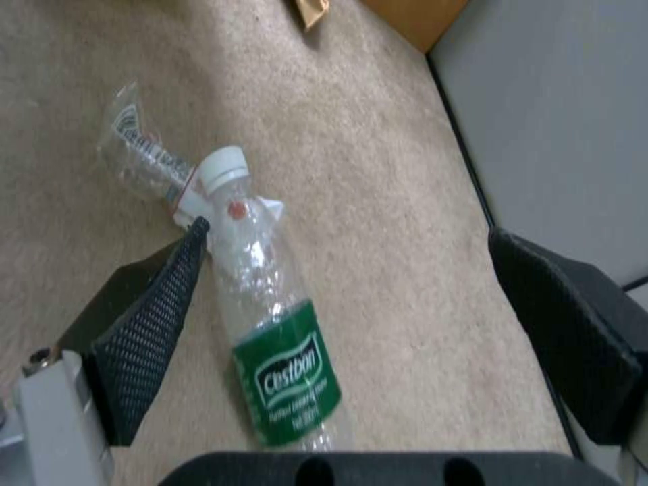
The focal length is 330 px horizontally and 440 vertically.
Question: Could you figure out which of point (59, 364) and point (154, 460) is farther away?
Answer: Point (154, 460).

Question: Say the depth of point (113, 64). Answer in inches.
Answer: Roughly 10.8 inches.

Question: How far from the camera would you say point (568, 94) is (inches)?
Answer: Roughly 22.4 inches.

Question: Need the farther of point (252, 118) and point (283, 53) from the camera.
Answer: Point (283, 53).

